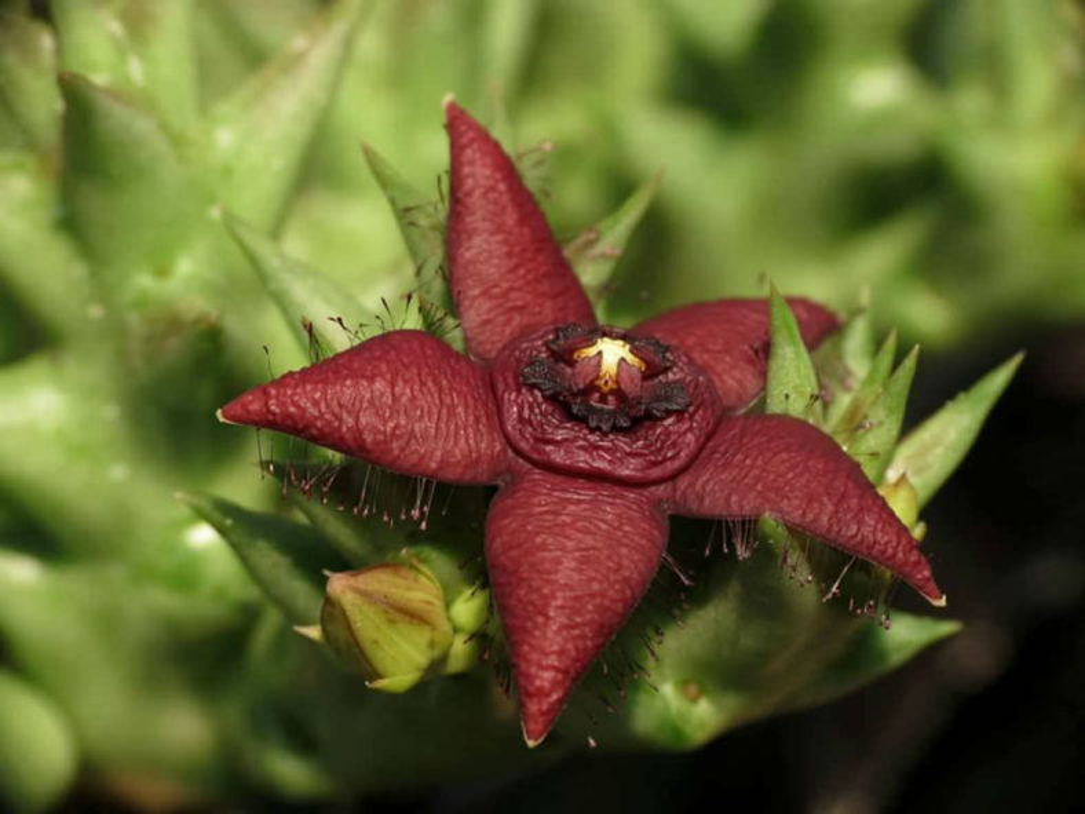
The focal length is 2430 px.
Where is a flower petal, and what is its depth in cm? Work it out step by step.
Position in the image: (390, 408)
Edges: (230, 402), (500, 427)
Span in the image = √((500 - 230)² + (427 - 402)²) = 271 px
Actual span ≈ 1.4 cm
Distance = focal length × actual span / span in the image = 2430 × 1.4 / 271 = 12.6 cm
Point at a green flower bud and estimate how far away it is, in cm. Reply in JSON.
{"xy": [387, 624], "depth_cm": 13.1}
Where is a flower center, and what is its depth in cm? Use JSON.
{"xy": [606, 378], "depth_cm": 13.2}
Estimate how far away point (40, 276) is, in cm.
16.7
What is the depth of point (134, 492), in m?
0.172
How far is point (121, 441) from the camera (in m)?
0.171
